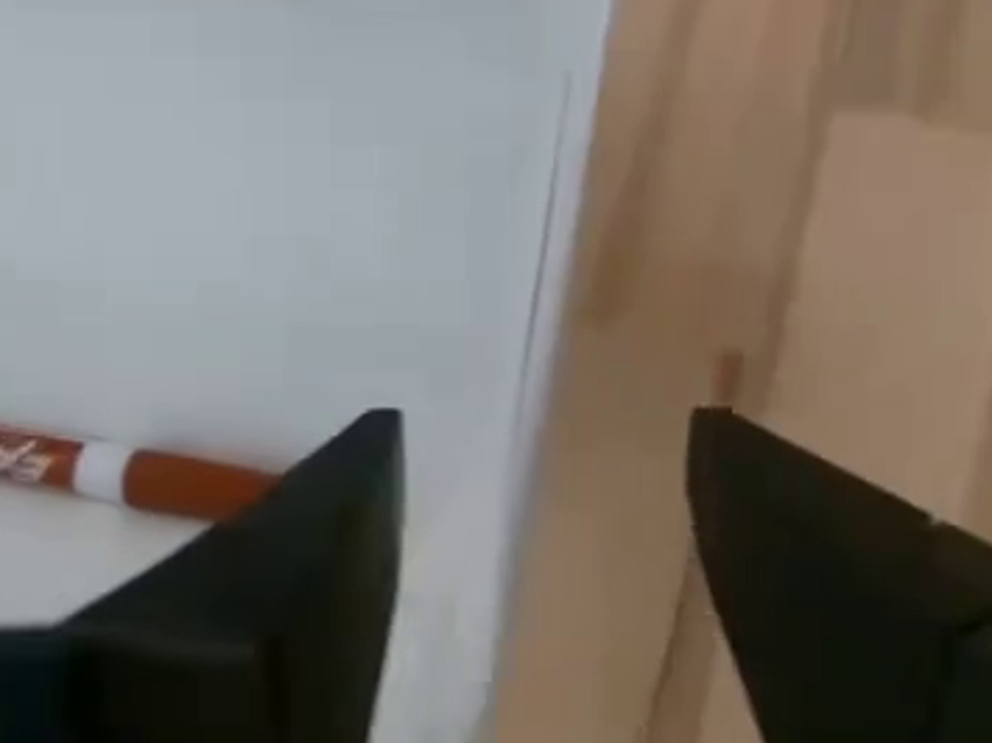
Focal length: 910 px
What translation, sideways and vertical only, points the jaws at the orange marker at (18, 459), in centimetres? Tell me briefly. -> Approximately 10.5 centimeters to the left and 4.0 centimeters down.
How far is it, along the gripper's heading, from the fingertips to the orange marker at (18, 459), in centimetres? Tell me briefly. -> About 6.8 centimeters along the axis.
